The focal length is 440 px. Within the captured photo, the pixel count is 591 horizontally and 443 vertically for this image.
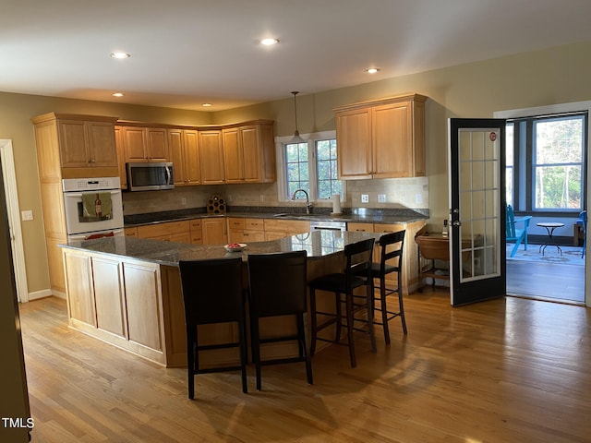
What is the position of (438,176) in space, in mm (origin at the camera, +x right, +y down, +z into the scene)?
(1739, -546, 5406)

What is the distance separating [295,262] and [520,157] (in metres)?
7.60

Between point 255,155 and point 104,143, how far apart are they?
218 cm

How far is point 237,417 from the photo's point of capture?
8.89 ft

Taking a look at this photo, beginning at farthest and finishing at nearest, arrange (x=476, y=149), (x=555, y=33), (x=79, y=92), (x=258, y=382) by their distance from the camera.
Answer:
(x=79, y=92)
(x=476, y=149)
(x=555, y=33)
(x=258, y=382)

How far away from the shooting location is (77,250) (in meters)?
4.25

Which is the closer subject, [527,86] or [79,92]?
[527,86]

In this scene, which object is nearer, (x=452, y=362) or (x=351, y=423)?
(x=351, y=423)

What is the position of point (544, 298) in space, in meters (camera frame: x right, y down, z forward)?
(2.70, 0.84, 4.81)

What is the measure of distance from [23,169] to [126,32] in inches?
121

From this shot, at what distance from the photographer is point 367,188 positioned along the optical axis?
19.8 feet

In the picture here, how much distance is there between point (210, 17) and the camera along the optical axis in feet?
10.5

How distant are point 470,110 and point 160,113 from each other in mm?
4603

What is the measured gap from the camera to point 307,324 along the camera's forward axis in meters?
3.53

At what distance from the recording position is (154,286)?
136 inches

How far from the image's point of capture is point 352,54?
14.5ft

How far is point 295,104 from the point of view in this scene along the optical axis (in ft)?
21.8

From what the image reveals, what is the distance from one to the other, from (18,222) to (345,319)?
14.0 feet

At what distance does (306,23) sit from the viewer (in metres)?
3.42

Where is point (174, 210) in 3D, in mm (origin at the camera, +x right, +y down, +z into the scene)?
(-1985, -175, 7309)

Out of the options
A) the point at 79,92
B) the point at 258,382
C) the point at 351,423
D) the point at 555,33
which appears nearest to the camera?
the point at 351,423

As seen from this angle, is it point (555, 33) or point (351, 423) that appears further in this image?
point (555, 33)

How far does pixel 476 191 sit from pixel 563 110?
1.14 metres
